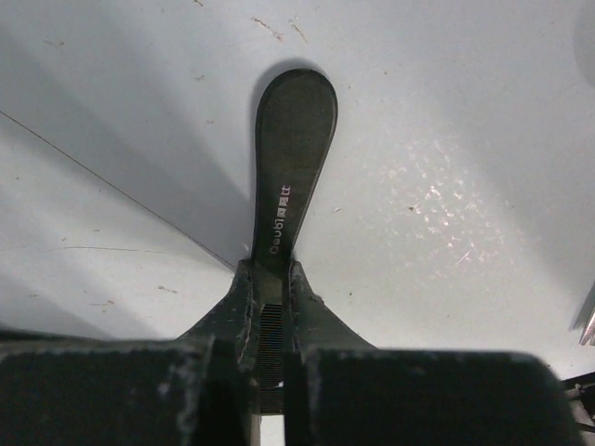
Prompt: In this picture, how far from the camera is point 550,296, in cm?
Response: Somewhere near 16.7cm.

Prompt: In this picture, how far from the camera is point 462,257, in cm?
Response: Somewhere near 14.9cm.

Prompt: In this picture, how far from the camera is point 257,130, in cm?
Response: Somewhere near 10.9cm.

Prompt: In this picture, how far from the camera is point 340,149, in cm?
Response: Somewhere near 11.6cm.

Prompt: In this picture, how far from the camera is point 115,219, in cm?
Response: Somewhere near 13.1cm.

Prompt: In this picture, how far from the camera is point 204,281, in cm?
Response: Somewhere near 15.4cm.

